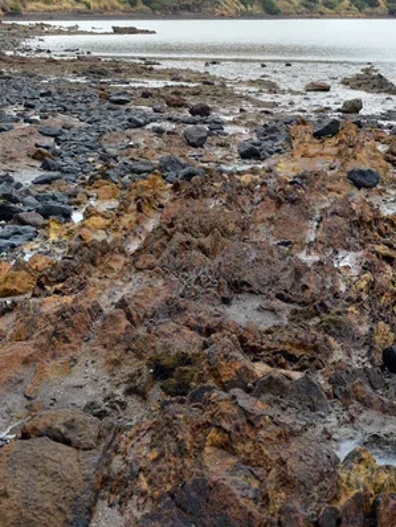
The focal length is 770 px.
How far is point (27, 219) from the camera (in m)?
9.51
